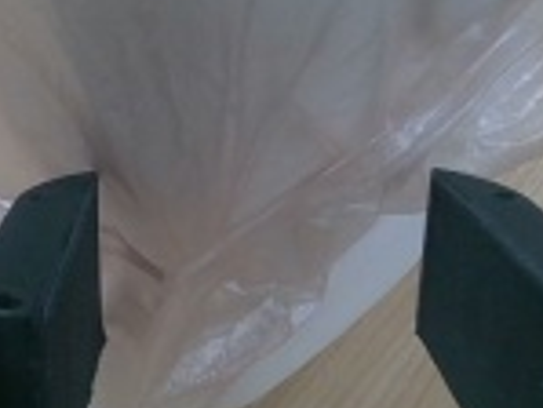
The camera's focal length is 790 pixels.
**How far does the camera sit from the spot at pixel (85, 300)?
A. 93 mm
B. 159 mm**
A

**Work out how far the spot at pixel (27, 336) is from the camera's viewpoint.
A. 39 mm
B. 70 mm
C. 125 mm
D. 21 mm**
B

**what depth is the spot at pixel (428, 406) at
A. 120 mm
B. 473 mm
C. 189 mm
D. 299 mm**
C

